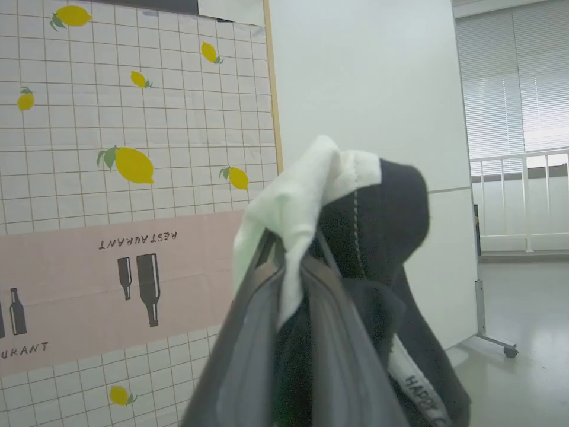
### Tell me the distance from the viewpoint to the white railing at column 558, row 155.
approx. 116.0 inches

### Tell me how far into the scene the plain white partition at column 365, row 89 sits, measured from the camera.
approx. 44.4 inches

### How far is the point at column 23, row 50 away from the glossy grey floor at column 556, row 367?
approx. 89.3 inches

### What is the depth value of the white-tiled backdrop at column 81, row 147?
approx. 24.9 inches

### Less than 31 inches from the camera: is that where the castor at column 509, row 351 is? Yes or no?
no

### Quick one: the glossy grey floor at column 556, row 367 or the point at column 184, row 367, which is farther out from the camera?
the glossy grey floor at column 556, row 367

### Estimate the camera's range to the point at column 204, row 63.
approx. 29.7 inches

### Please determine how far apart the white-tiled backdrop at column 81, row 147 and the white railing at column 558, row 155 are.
approx. 160.7 inches

